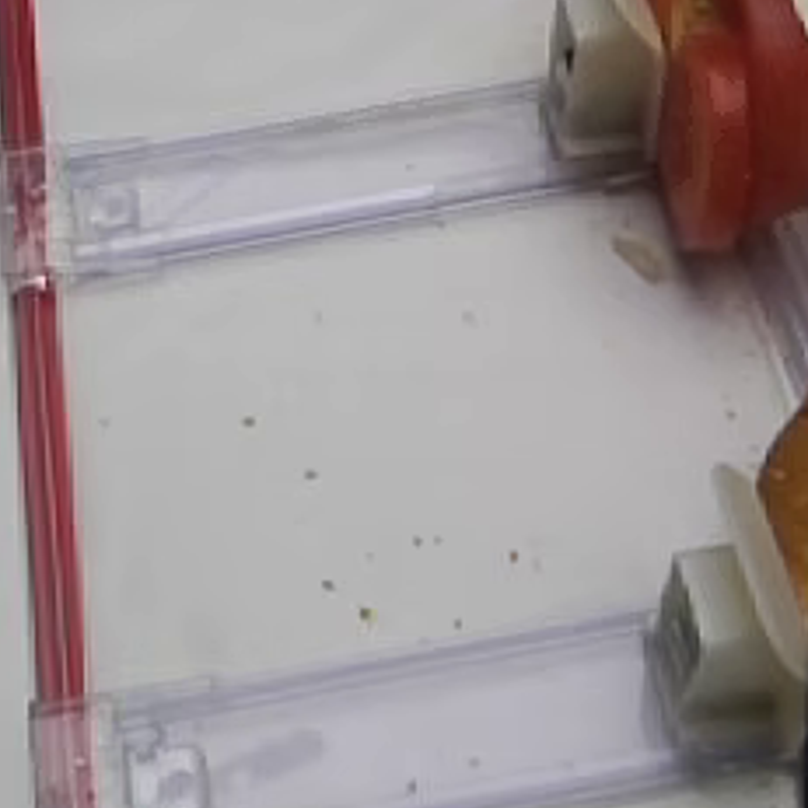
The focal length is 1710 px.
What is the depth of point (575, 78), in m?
0.380
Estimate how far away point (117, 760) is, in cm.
33.5
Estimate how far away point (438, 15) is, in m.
0.435
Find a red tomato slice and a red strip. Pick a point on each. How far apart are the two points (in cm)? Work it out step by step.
Red tomato slice: at (708, 85), depth ≈ 34.7 cm
Red strip: at (47, 442), depth ≈ 37.5 cm
Difference in the image plane ≈ 15.7 cm
Depth difference = 37.5 - 34.7 = 2.8 cm
Distance = sqrt(difference in the image plane^2 + depth difference^2) = sqrt(15.7^2 + 2.8^2) = 15.9 cm
